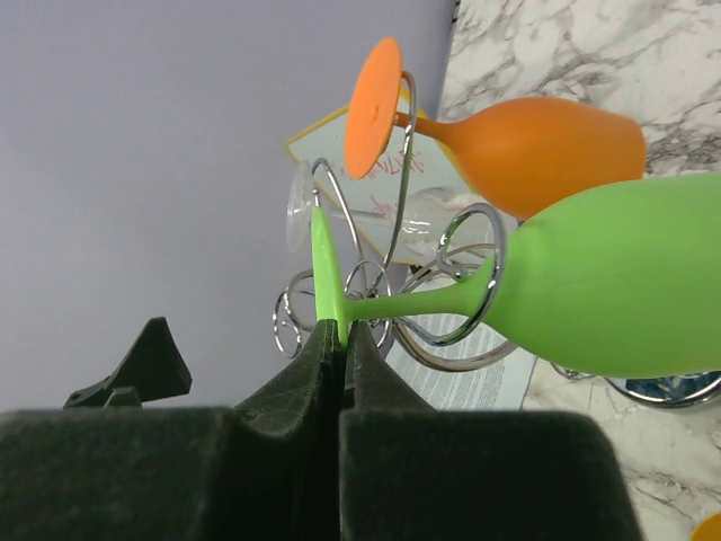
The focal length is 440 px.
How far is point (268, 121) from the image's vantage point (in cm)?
70.0

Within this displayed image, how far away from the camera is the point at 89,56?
0.58m

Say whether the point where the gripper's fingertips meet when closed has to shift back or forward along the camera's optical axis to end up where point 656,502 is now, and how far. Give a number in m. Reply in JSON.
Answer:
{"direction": "forward", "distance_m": 0.250}

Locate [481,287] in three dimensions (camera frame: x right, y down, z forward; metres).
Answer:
(0.040, 0.005, 0.149)

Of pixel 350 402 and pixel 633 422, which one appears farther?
pixel 633 422

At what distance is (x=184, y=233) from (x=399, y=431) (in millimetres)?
699

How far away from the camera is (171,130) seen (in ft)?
2.10

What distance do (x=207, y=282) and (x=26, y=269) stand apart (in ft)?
0.78

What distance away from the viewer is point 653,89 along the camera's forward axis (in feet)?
1.44

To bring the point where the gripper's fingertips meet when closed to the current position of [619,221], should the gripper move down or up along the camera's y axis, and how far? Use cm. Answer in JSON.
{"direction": "up", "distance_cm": 3.5}

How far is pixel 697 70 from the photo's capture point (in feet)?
1.33

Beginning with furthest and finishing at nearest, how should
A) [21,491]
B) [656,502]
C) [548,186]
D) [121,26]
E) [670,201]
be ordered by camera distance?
[121,26]
[656,502]
[548,186]
[670,201]
[21,491]

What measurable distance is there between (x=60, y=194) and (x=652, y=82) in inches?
28.58

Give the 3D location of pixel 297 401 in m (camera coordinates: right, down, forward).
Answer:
(-0.012, 0.023, 0.080)

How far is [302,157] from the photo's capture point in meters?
0.70

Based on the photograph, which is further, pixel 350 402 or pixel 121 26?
pixel 121 26

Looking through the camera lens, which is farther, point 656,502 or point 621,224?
point 656,502

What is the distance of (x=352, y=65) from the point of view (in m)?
0.74

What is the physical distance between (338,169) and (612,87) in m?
0.36

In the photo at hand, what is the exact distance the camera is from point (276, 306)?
712 mm

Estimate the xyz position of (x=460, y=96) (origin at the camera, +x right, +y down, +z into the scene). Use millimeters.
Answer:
(157, -290, 719)

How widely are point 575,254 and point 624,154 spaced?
6.85 inches

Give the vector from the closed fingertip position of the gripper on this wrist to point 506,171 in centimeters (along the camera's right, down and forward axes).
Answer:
(9.0, -8.0, 11.2)

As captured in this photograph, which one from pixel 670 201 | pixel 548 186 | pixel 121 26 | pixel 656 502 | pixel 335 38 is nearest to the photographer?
pixel 670 201

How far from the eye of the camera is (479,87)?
26.69 inches

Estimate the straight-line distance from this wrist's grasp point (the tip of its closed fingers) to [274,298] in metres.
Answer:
0.62
